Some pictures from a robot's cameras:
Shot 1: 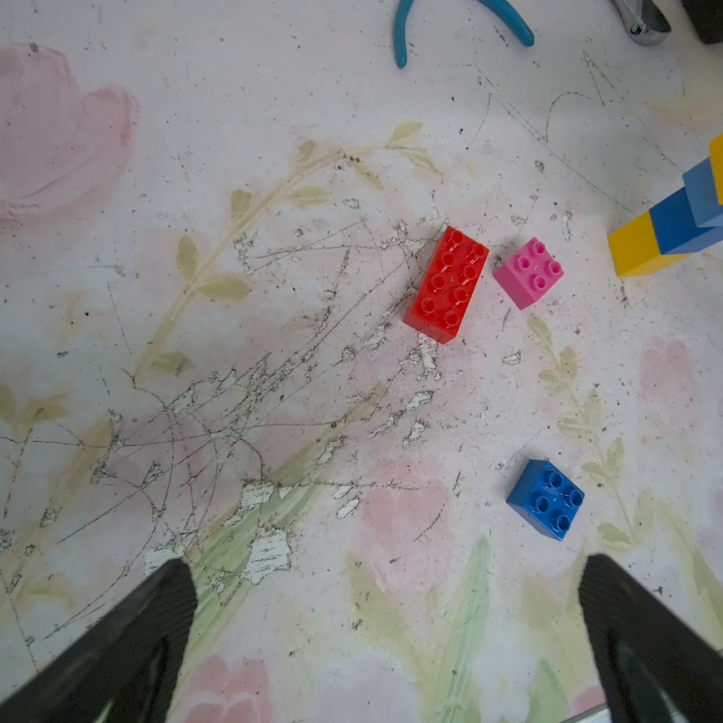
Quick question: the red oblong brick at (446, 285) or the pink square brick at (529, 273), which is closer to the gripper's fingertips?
red oblong brick
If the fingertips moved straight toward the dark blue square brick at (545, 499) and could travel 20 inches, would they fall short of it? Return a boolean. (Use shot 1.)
false
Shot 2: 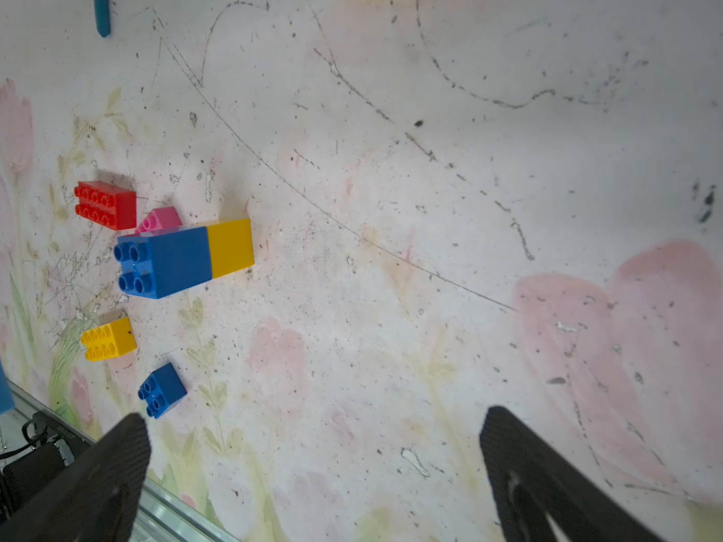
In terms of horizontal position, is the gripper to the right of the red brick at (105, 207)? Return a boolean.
true
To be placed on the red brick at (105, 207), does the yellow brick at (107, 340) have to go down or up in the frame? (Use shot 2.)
up
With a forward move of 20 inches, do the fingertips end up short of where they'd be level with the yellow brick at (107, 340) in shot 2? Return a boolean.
false
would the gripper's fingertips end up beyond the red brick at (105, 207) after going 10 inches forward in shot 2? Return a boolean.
true
